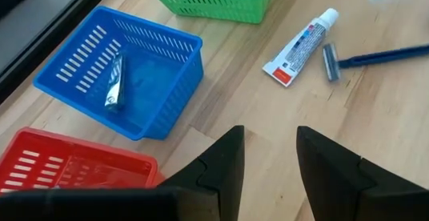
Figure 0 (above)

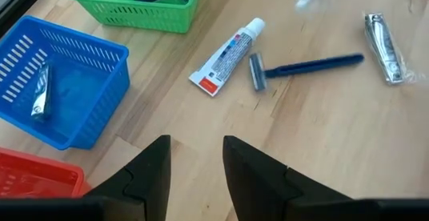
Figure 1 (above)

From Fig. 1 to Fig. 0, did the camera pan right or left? left
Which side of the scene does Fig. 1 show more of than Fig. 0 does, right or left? right
